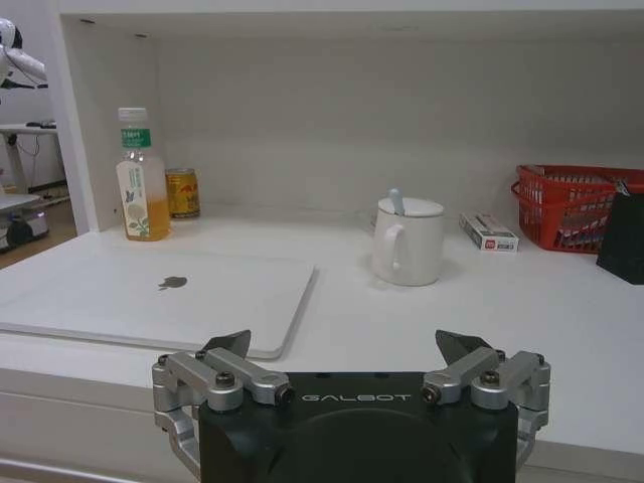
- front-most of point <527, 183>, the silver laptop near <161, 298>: The silver laptop near <161, 298>
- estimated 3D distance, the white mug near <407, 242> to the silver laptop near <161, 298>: 289 millimetres
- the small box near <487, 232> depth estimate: 640 millimetres
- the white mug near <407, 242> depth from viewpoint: 480 millimetres
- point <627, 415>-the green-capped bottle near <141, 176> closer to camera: Point <627, 415>
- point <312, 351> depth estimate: 365 millimetres
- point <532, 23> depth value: 533 millimetres
